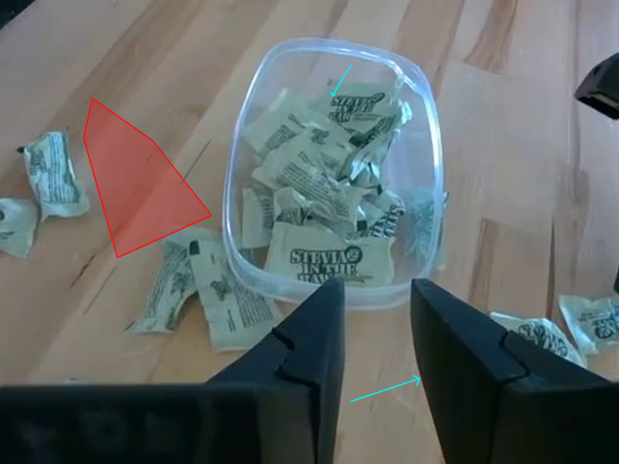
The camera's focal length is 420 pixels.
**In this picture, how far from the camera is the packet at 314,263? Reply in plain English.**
Approximately 19 centimeters.

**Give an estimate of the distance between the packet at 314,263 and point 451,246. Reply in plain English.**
Approximately 9 centimeters.

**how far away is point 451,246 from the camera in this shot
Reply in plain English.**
About 23 centimeters from the camera.

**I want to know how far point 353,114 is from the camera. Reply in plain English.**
I'd say 22 centimeters.

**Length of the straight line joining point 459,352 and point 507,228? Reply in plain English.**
Somewhere around 19 centimeters.

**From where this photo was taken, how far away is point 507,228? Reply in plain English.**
Close to 24 centimeters.

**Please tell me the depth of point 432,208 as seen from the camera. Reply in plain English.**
22 centimeters, roughly.

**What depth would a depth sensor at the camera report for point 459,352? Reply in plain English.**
Looks like 7 centimeters.

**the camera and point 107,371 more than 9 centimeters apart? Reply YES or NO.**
YES

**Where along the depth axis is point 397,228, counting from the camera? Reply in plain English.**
It's 22 centimeters away.

